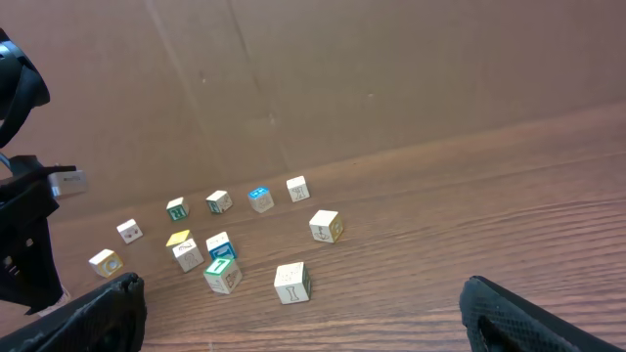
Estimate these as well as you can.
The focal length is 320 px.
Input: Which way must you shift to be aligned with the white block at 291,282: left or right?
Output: Left for the white block at 291,282.
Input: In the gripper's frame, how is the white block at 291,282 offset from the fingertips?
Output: Move 0.8 inches to the left, 6.5 inches down and 7.1 inches forward.
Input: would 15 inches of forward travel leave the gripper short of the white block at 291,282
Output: no
